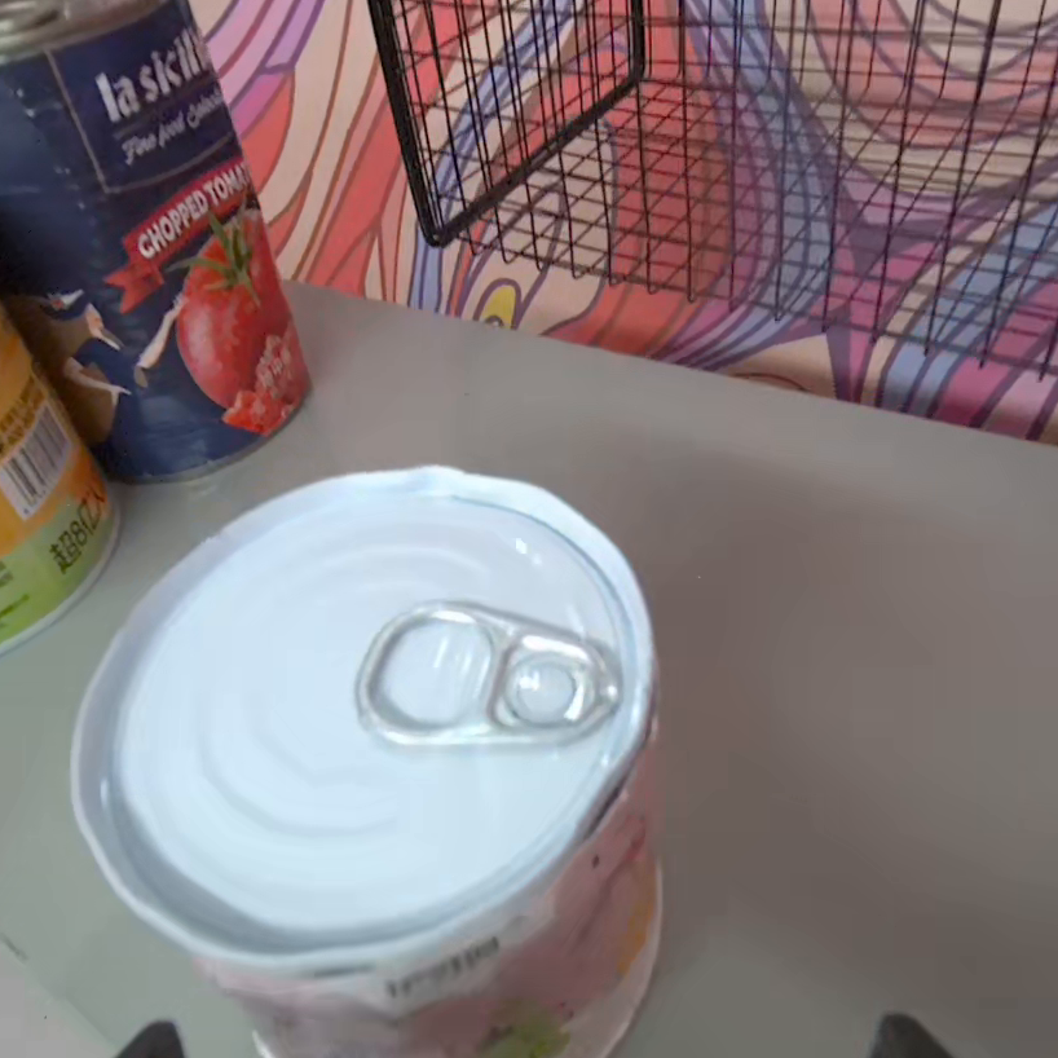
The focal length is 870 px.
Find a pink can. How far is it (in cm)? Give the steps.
Position in the image: (383, 740)
Endpoints: (205, 978), (641, 596)
Size in the image = √((641 - 205)² + (978 - 596)²) = 580 px
Actual size ≈ 6.5 cm
Depth = focal length × actual size / size in the image = 870 × 6.5 / 580 = 9.8 cm
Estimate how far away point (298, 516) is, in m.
0.14
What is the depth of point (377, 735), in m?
0.11
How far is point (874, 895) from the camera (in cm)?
14.5
